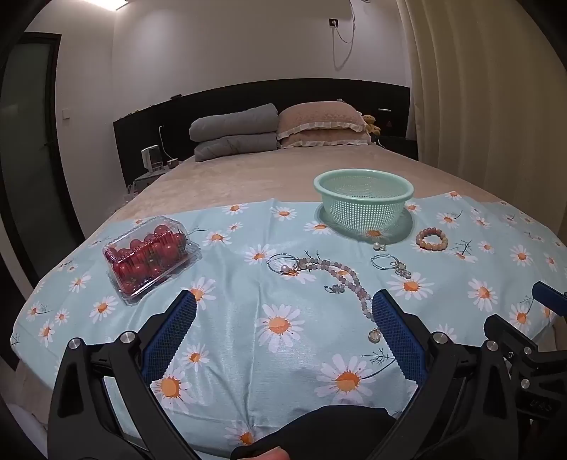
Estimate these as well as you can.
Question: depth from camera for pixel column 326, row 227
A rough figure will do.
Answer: 41 centimeters

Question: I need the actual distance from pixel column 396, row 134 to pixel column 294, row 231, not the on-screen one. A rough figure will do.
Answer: 198 centimeters

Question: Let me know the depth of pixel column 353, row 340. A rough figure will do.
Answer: 20 centimeters

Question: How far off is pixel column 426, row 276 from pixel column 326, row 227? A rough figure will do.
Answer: 21 centimeters

